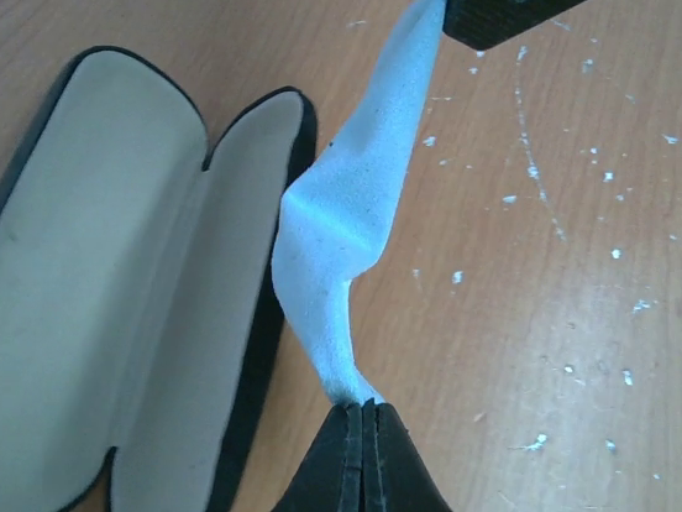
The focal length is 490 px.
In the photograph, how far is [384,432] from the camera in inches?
3.09

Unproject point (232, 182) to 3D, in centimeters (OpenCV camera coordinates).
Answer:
(-4.2, -2.9, 18.9)

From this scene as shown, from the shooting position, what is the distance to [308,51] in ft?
0.785

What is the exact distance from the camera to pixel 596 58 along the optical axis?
262 mm

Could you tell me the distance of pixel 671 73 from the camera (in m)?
0.265

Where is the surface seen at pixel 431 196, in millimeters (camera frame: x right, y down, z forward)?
(41, -27, 220)

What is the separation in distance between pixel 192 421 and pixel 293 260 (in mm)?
69

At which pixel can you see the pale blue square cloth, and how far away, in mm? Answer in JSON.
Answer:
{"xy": [334, 233], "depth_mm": 110}

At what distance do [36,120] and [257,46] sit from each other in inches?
4.49

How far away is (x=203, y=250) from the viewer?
18.3cm

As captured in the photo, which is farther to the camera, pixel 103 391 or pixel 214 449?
pixel 103 391

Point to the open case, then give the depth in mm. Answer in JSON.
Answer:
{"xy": [88, 306], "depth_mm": 169}

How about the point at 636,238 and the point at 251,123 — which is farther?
the point at 636,238

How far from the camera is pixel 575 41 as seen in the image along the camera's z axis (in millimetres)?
264

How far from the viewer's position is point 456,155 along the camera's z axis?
229mm

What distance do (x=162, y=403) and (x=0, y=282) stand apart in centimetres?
6.1

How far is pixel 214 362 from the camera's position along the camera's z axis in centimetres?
14.7

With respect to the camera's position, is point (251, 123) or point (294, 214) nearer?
point (294, 214)

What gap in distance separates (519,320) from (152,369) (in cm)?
14.7
